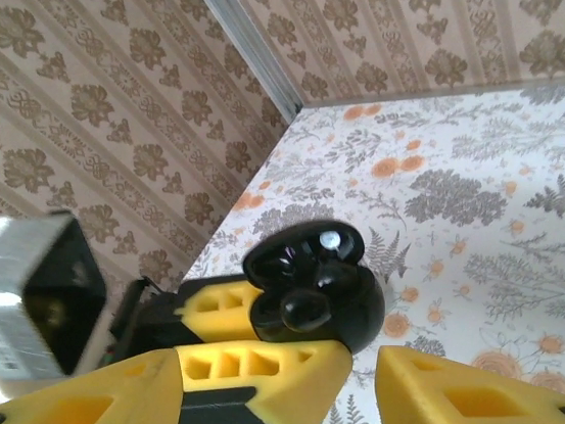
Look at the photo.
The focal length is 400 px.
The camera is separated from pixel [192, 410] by 12.7 cm.
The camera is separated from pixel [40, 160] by 59.6 cm.
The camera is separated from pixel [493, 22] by 55.1 cm.
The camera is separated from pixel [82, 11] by 61.0 cm.
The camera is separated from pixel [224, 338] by 15.8 cm.
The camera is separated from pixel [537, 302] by 37.9 cm.
